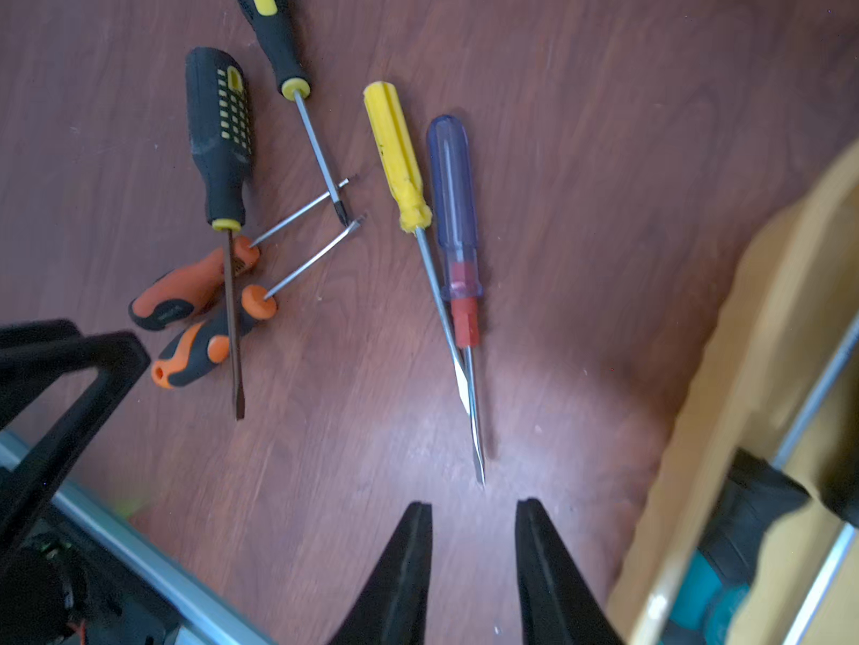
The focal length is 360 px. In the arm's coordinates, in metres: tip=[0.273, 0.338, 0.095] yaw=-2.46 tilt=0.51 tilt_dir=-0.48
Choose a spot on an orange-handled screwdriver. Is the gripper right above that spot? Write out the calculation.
Orange-handled screwdriver: pixel (198, 350)
Where the gripper would land: (517, 428)
Gap right in the picture ≈ -0.177 m
Gap up in the picture ≈ 0.033 m
Picture right, in the arm's axes = (cos(yaw), sin(yaw)) = (cos(-2.46), sin(-2.46)) = (-0.777, -0.630)
Picture up, in the arm's axes = (-sin(yaw), cos(yaw)) = (0.630, -0.777)
Move = gap right × picture right + gap up × picture up = -0.177 × (-0.777, -0.630) + 0.033 × (0.630, -0.777) = (0.158, 0.086) m
Target = tip + move = (0.273, 0.338) + (0.158, 0.086) = (0.431, 0.424) m
Length of the move = √(0.158² + 0.086²) = 0.180 m
Lined up (within 0.02 m)? 0.180 ≥ 0.02, so no
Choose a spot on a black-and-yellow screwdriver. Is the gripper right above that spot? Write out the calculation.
Black-and-yellow screwdriver: pixel (266, 25)
Where the gripper would land: (517, 428)
Gap right in the picture ≈ -0.132 m
Gap up in the picture ≈ 0.195 m
Picture right, in the arm's axes = (cos(yaw), sin(yaw)) = (cos(-2.46), sin(-2.46)) = (-0.777, -0.630)
Picture up, in the arm's axes = (-sin(yaw), cos(yaw)) = (0.630, -0.777)
Move = gap right × picture right + gap up × picture up = -0.132 × (-0.777, -0.630) + 0.195 × (0.630, -0.777) = (0.225, -0.068) m
Target = tip + move = (0.273, 0.338) + (0.225, -0.068) = (0.498, 0.270) m
Length of the move = √(0.225² + (-0.068)²) = 0.235 m
Lined up (within 0.02 m)? 0.235 ≥ 0.02, so no
